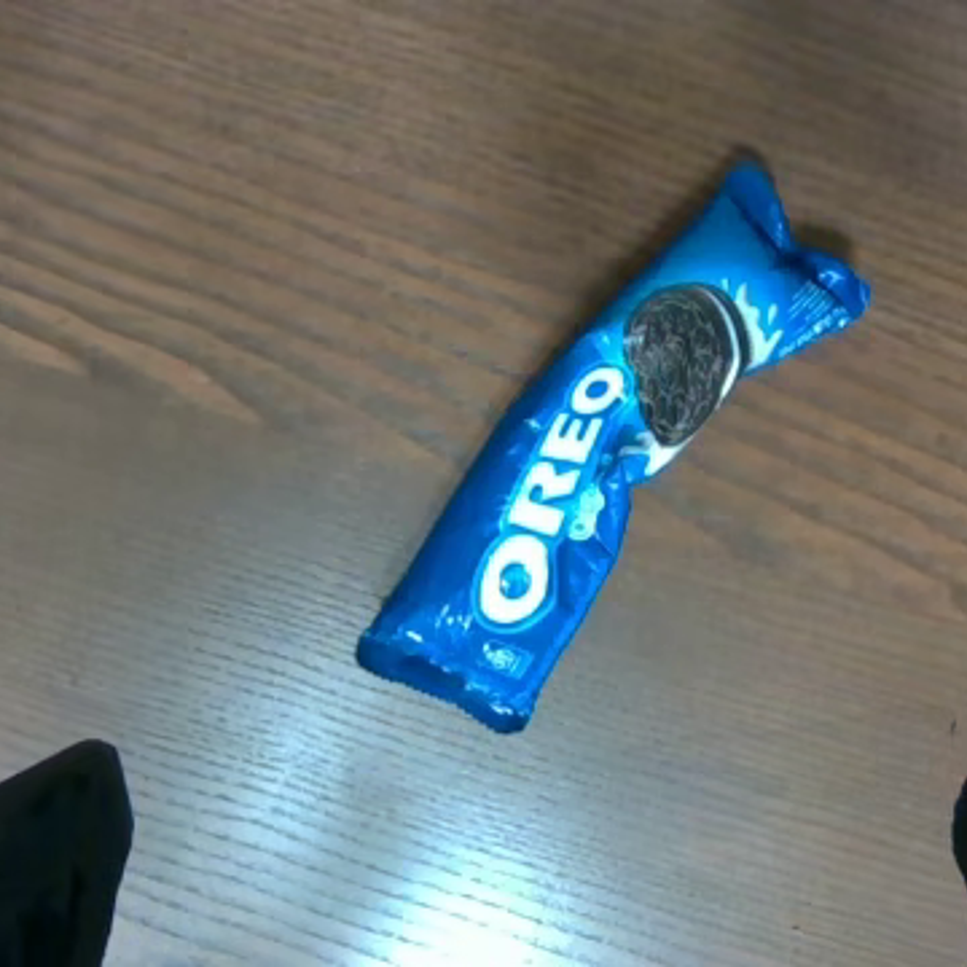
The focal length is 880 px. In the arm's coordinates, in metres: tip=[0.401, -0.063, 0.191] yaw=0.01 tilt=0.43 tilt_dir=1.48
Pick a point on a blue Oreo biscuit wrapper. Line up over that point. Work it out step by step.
Blue Oreo biscuit wrapper: at (737, 296)
Going straight down, the gripper lands at: (510, 577)
Error right in the image ≈ 0.067 m
Error up in the image ≈ 0.086 m
Image right, in the arm's axes = (cos(yaw), sin(yaw)) = (cos(0.01), sin(0.01)) = (1.000, 0.010)
Image up, in the arm's axes = (-sin(yaw), cos(yaw)) = (-0.010, 1.000)
Move = error right · image right + error up · image up = 0.067 · (1.000, 0.010) + 0.086 · (-0.010, 1.000) = (0.066, 0.087) m
Target = tip + move = (0.401, -0.063) + (0.066, 0.087) = (0.467, 0.024) m
Distance to move = √(0.066² + 0.087²) = 0.109 m
Already lined up (within 0.02 m)? 0.109 ≥ 0.02, so no
